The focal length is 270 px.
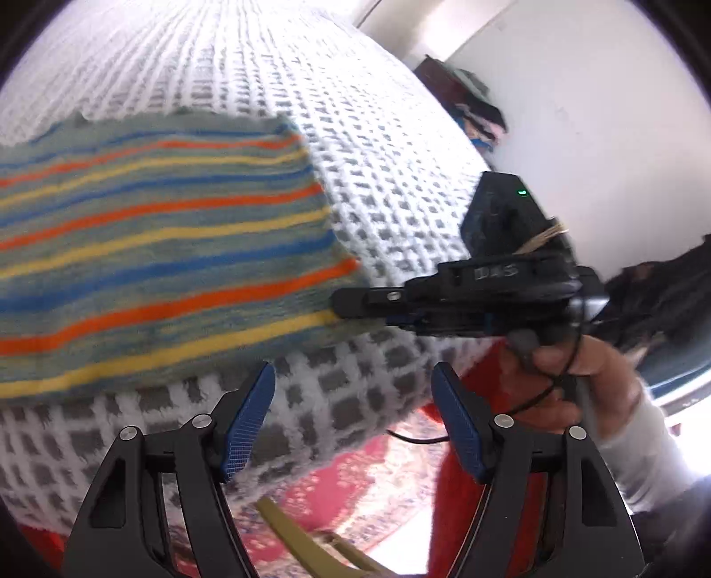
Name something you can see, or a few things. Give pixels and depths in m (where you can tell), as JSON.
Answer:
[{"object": "red patterned rug", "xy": [356, 488], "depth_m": 0.655}, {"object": "white-and-grey checked fluffy blanket", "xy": [381, 186], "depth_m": 0.327}, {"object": "white wall", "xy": [600, 110]}]

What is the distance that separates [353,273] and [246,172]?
5.42 inches

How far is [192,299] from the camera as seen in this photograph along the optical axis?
0.514 feet

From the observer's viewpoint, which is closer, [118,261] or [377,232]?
[118,261]

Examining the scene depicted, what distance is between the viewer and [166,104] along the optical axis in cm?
20.4

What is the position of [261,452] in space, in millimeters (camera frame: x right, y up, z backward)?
(-56, -97, -142)

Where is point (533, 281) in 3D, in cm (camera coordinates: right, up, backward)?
(9.0, 0.7, -11.5)

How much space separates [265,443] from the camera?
0.479ft

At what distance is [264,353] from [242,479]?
8.4 cm

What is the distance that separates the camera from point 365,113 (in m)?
0.40

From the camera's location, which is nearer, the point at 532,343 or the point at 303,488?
the point at 532,343

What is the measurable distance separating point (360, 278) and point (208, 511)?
202 millimetres

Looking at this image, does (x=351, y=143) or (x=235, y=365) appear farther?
(x=351, y=143)

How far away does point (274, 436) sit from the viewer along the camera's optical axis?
15.0cm

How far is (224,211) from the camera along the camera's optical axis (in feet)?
0.64

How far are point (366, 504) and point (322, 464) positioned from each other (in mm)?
712

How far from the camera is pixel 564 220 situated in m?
1.60

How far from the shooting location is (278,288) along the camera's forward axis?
0.19 m
